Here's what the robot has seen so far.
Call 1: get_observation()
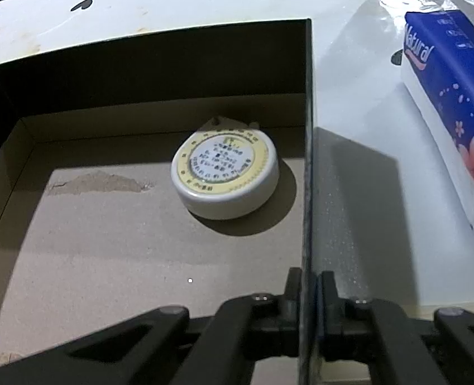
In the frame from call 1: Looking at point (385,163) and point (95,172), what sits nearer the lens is point (385,163).
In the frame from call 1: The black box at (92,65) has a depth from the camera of 20.8 centimetres.
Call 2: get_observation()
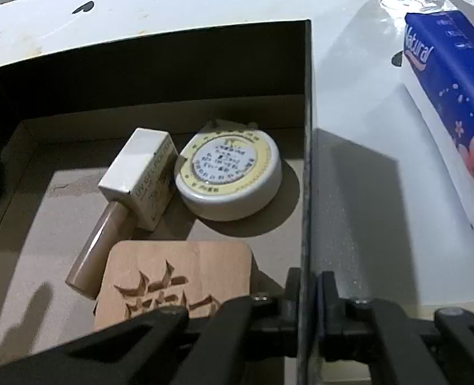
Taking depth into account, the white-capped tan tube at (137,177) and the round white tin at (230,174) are 4.2 centimetres apart.
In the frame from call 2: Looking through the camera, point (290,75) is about 19.7 centimetres away.
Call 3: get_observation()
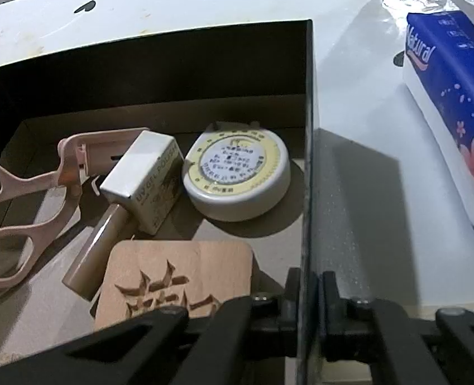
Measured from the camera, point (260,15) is 31.4 centimetres away.
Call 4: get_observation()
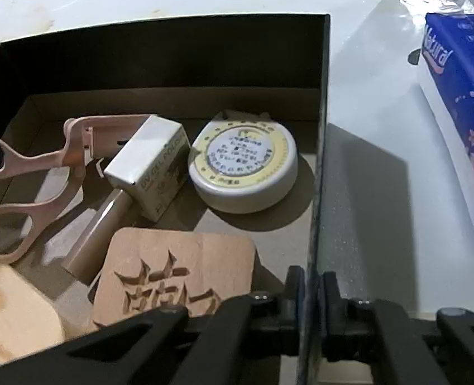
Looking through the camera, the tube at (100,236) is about 17.5 centimetres away.
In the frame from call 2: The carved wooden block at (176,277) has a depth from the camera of 16.0 centimetres.
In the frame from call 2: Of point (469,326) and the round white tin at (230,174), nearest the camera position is point (469,326).
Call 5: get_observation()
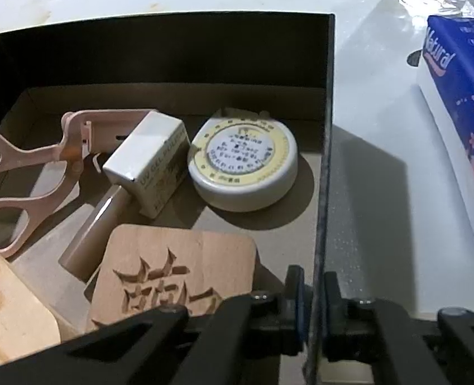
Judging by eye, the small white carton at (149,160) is 17.8 centimetres from the camera.
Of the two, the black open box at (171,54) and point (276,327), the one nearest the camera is point (276,327).
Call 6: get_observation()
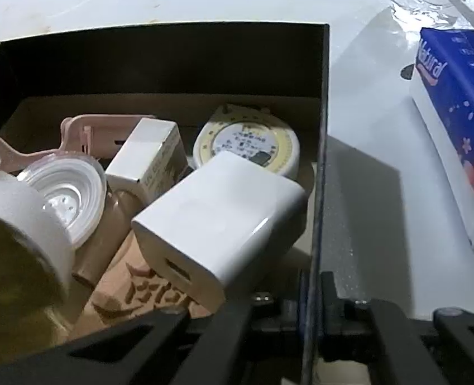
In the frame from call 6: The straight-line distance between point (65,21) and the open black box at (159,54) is 22.9 centimetres.
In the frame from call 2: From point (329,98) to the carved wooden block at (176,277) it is 14.3 centimetres.
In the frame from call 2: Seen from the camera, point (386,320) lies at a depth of 7.8 centimetres.
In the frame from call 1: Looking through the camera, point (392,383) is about 5.8 centimetres away.
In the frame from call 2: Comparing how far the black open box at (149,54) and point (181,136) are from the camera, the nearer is the black open box at (149,54).
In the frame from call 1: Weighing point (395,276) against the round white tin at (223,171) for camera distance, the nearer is point (395,276).
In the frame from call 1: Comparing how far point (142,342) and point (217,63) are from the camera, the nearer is point (142,342).
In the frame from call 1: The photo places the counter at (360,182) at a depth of 19.7 centimetres.
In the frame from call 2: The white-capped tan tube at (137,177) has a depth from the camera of 18.3 centimetres.
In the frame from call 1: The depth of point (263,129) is 22.5 centimetres.
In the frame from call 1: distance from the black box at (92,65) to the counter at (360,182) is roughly 15.3 centimetres
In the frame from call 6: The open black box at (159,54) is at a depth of 20.3 centimetres.
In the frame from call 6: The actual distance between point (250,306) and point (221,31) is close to 13.8 centimetres.
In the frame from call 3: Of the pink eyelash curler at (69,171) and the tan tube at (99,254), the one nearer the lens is the tan tube.
